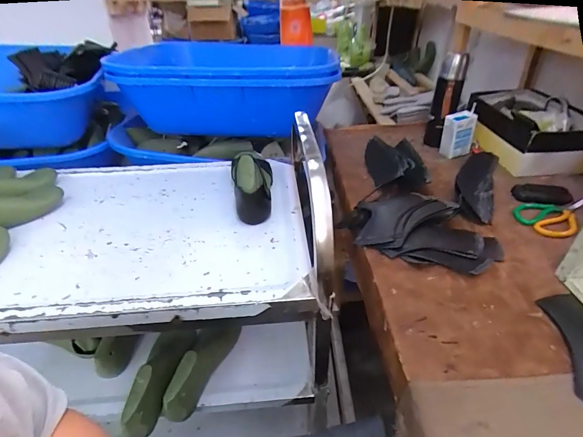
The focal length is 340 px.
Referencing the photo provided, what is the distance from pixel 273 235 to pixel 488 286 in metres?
0.354

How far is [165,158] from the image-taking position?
0.838 metres

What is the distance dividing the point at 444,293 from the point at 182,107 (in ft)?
2.503

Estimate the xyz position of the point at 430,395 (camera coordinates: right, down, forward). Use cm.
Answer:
(16.4, 20.8, 39.6)

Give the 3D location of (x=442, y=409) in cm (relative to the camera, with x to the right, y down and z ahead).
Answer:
(17.2, 21.8, 38.3)

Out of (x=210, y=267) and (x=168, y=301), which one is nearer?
(x=168, y=301)

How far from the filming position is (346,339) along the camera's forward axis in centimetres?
119.4

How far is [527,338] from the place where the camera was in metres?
0.452

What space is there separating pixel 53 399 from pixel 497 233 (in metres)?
0.709

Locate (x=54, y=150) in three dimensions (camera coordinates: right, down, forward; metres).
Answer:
(-0.634, -0.182, 0.898)

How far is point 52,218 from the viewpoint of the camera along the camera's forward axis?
0.653 meters

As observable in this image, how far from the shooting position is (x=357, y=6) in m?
1.434

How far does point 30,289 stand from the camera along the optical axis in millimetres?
503

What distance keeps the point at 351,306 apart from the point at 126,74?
997 mm

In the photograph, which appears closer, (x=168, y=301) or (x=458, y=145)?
(x=168, y=301)

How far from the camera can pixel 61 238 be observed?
60.6 cm

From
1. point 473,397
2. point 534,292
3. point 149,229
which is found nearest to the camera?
point 473,397

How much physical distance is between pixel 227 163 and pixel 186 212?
0.599ft

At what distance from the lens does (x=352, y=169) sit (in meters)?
0.809

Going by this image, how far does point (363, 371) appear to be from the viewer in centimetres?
110.8

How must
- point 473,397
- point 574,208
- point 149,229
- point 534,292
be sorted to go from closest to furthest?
1. point 473,397
2. point 534,292
3. point 149,229
4. point 574,208

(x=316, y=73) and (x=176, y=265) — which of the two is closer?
(x=176, y=265)

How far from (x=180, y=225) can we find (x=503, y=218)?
62.7cm
